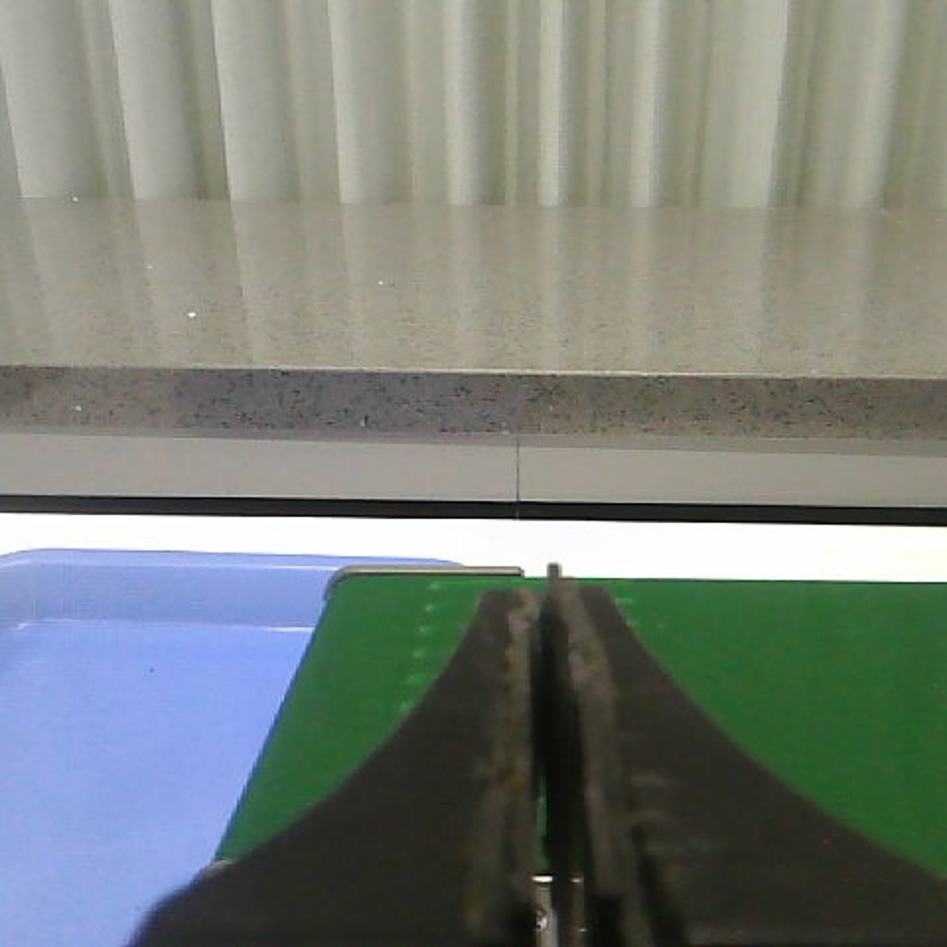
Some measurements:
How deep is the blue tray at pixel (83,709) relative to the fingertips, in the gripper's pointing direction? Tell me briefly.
About 25.3 centimeters along the axis.

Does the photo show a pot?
no

